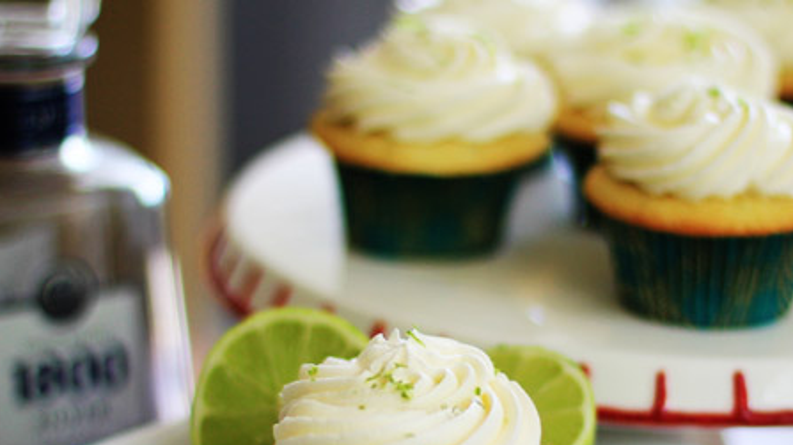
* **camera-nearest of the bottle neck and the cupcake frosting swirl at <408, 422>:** The cupcake frosting swirl
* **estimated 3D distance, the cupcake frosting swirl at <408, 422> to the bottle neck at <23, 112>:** 214 mm
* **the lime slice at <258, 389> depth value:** 546 mm
